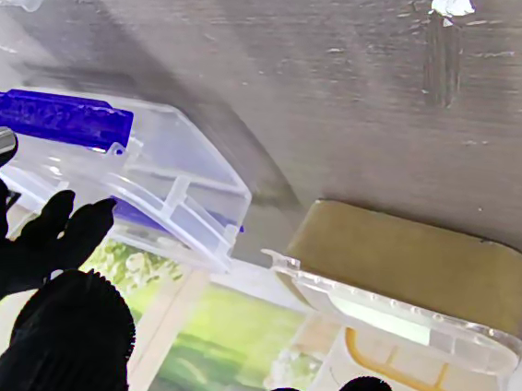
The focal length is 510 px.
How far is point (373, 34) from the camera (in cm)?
18.5
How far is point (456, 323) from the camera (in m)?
0.28
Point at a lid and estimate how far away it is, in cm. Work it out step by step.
Position in the image: (469, 343)
Edges: (290, 281), (518, 361)
Size in the image = sqrt((518 - 290)**2 + (361 - 281)**2) = 242 px
Real size ~ 14.6 cm
Depth = focal length * real size / size in the image = 510 * 14.6 / 242 = 30.8 cm
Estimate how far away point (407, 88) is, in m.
0.20
